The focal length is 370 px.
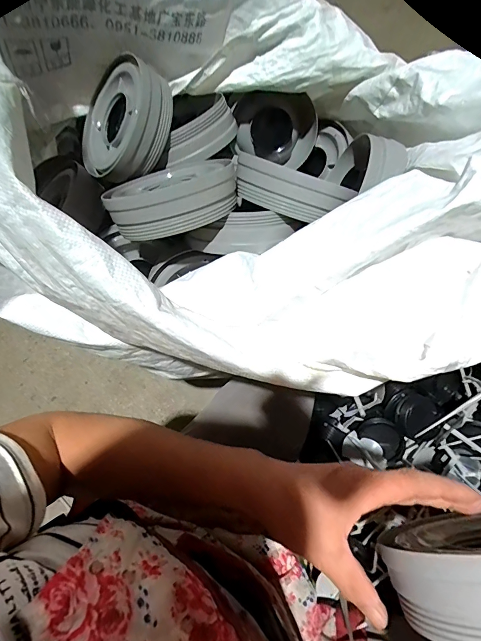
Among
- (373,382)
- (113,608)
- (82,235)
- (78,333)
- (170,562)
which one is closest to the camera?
(113,608)

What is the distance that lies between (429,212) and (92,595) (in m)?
0.38

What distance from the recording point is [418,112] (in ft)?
1.67

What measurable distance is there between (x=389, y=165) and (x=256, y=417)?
0.38 m

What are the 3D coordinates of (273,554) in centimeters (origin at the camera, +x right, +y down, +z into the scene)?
(4.0, 28.9, 45.8)

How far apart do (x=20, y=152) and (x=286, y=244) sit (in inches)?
10.19

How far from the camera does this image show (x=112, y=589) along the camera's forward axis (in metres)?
0.21

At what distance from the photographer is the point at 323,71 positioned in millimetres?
540

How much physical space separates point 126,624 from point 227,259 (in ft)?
1.12

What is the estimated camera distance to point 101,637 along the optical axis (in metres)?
0.18

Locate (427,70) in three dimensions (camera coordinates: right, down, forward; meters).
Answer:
(0.248, -0.331, 0.492)

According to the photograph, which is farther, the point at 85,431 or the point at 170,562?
the point at 85,431

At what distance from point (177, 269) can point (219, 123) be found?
8.81 inches

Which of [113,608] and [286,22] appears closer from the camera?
[113,608]

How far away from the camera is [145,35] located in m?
0.47

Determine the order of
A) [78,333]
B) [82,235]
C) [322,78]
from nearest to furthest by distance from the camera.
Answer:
[82,235], [78,333], [322,78]

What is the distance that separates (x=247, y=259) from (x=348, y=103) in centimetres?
35.4

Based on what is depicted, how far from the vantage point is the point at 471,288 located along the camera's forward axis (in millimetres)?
389

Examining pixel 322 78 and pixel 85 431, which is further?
pixel 322 78

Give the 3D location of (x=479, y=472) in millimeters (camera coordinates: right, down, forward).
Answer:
(357, 227, 554)

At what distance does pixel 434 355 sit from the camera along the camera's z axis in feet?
1.07

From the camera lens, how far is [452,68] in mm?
489

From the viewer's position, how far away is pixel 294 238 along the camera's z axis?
1.346 feet
